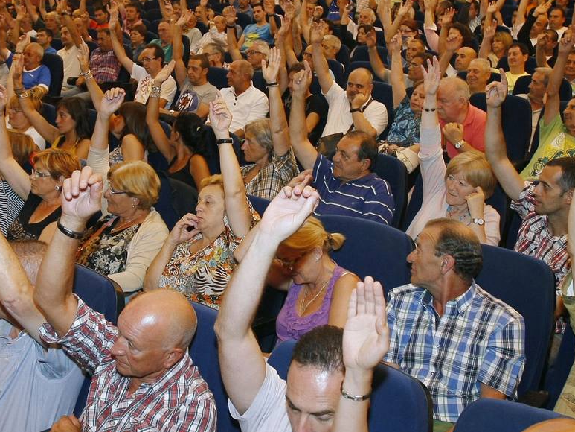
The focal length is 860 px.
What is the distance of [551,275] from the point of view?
305cm

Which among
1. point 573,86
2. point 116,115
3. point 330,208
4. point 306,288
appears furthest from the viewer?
point 573,86

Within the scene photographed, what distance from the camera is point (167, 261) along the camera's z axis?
3508 millimetres

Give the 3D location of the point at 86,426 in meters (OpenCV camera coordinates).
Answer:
(-0.57, 0.60, 2.39)

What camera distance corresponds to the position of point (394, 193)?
448 cm

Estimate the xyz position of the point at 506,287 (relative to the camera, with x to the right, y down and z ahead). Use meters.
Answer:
(0.79, 0.26, 3.19)

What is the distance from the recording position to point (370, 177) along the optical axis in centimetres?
429

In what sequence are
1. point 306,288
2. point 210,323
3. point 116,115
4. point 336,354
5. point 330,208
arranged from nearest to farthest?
point 336,354, point 210,323, point 306,288, point 330,208, point 116,115

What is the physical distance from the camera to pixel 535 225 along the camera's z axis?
3795mm

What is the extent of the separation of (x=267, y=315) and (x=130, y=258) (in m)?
0.67

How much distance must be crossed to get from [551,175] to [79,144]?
9.29 feet

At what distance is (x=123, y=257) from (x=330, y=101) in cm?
274

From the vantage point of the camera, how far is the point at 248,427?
2231mm

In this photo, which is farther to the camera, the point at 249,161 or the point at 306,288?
the point at 249,161

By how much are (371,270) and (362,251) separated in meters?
0.09

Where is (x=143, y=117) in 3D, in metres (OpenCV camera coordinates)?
(-0.86, -0.59, 5.07)

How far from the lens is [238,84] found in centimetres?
640

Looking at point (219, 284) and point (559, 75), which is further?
point (559, 75)

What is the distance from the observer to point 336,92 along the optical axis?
6087 millimetres

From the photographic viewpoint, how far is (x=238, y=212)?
3410 mm

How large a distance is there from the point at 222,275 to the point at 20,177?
4.75 feet

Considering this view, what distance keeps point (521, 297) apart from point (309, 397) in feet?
4.75

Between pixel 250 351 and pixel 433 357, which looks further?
pixel 433 357
